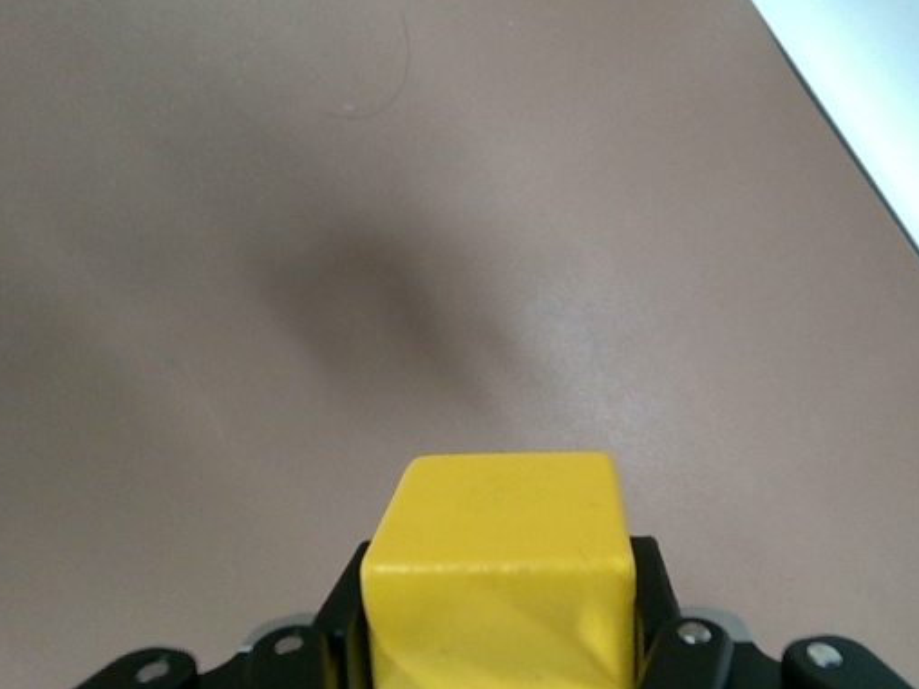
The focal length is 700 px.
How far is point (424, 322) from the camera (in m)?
0.325
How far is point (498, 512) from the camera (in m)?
0.144
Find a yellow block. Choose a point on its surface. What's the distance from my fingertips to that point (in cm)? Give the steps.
Where the fingertips would meet: at (508, 572), depth ≈ 16.4 cm
Yellow block: at (500, 563), depth ≈ 12.6 cm
Forward = object depth − fingertip depth = 12.6 − 16.4 = -3.8 cm
Right of the fingertips ≈ 0.1 cm
Down from the fingertips ≈ -1.6 cm
Straight-line distance = √(forward² + right² + down²) = √((-3.8)² + 0.1² + (-1.6)²) = 4.1 cm
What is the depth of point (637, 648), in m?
0.130
